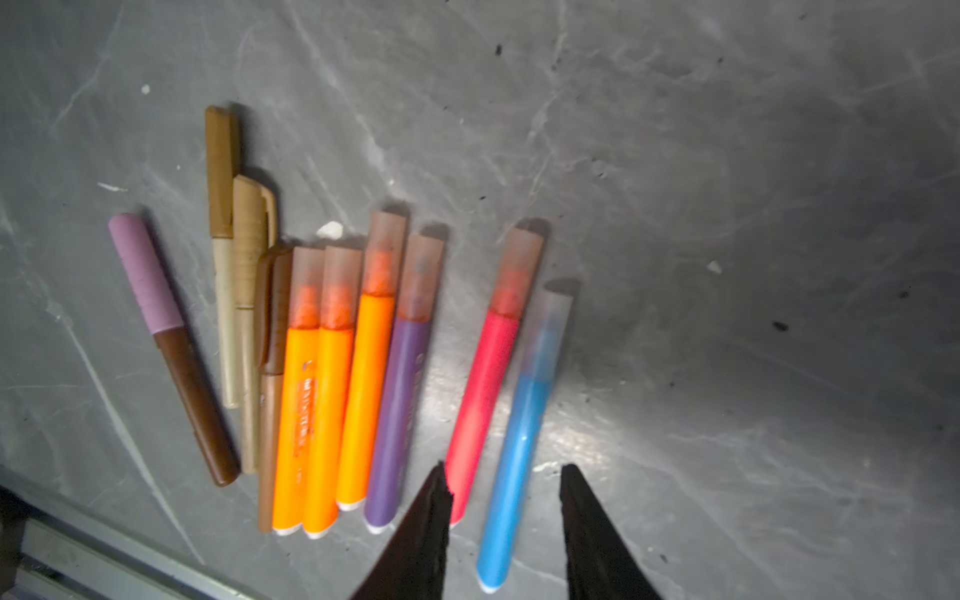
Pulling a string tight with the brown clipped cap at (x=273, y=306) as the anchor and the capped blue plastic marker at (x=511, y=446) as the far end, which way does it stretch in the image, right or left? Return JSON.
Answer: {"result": "right"}
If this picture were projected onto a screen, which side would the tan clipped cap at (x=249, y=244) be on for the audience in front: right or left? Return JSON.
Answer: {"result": "left"}
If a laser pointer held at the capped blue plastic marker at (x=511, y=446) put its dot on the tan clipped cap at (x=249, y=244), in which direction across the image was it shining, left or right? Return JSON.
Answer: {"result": "left"}
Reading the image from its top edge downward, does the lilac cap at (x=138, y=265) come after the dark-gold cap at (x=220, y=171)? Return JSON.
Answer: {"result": "yes"}
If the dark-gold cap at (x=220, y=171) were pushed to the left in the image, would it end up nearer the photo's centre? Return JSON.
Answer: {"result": "no"}
